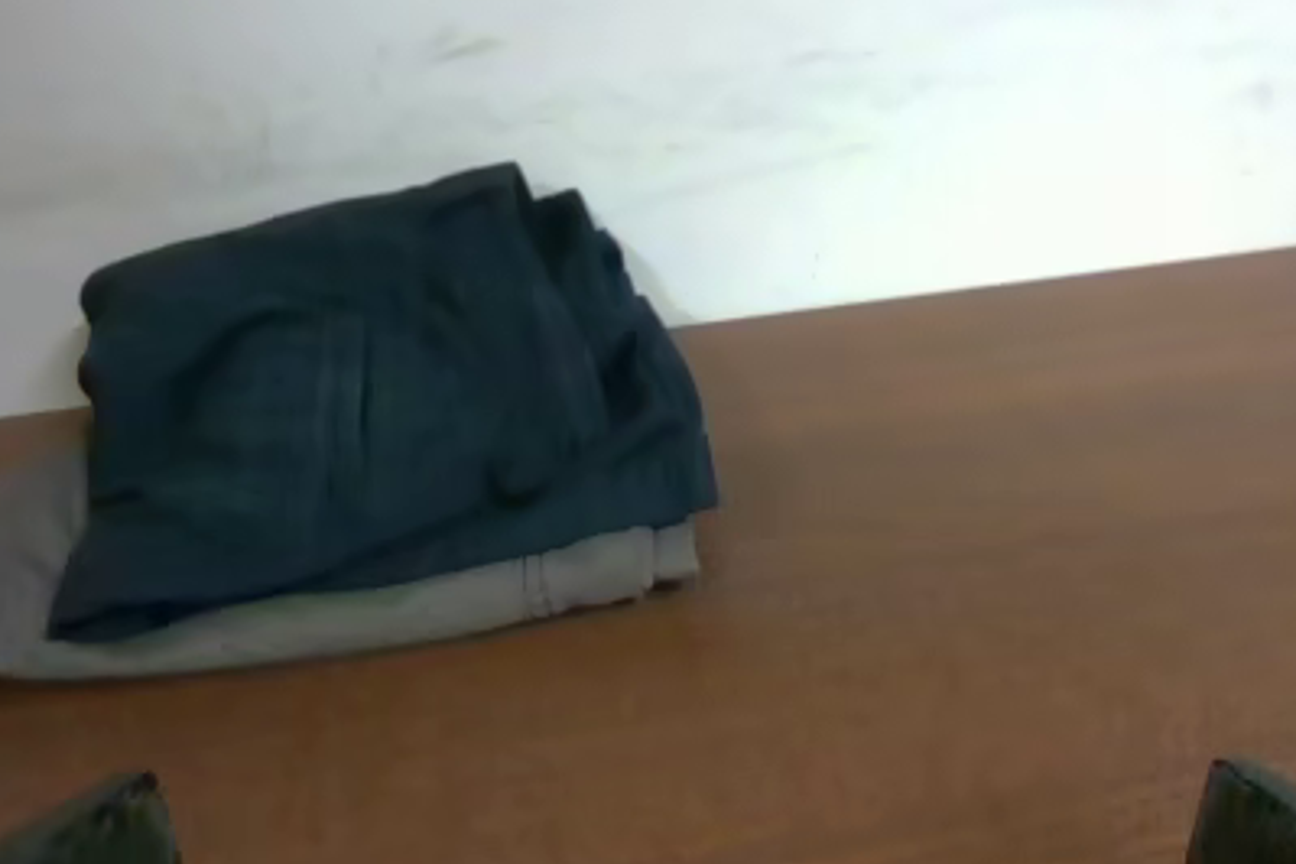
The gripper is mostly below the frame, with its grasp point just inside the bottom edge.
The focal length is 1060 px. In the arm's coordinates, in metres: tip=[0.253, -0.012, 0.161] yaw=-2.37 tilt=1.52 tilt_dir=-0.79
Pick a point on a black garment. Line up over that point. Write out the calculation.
Black garment: at (388, 384)
Where the gripper would land: below the image
Gap right in the image ≈ -0.138 m
Gap up in the image ≈ 0.331 m
Image right, in the arm's axes = (cos(yaw), sin(yaw)) = (cos(-2.37), sin(-2.37)) = (-0.717, -0.697)
Image up, in the arm's axes = (-sin(yaw), cos(yaw)) = (0.697, -0.717)
Move = gap right × image right + gap up × image up = -0.138 × (-0.717, -0.697) + 0.331 × (0.697, -0.717) = (0.330, -0.141) m
Goal = tip + move = (0.253, -0.012) + (0.330, -0.141) = (0.583, -0.153) m
Length of the move = √(0.330² + (-0.141)²) = 0.359 m
Lined up to begin with (within 0.02 m)? 0.359 ≥ 0.02, so no
